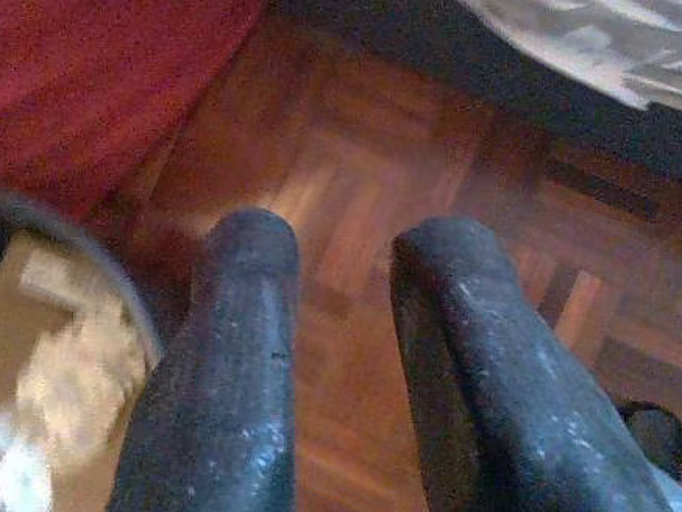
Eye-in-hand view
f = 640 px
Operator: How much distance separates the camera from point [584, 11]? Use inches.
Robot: 15.6 in
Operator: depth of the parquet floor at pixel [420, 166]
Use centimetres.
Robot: 65.0 cm
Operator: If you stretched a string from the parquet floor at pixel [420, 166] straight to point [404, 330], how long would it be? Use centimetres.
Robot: 57.2 cm
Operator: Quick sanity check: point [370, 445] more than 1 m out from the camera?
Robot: No
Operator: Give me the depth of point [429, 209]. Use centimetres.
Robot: 65.0 cm
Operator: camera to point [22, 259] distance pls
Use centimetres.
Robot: 47.7 cm
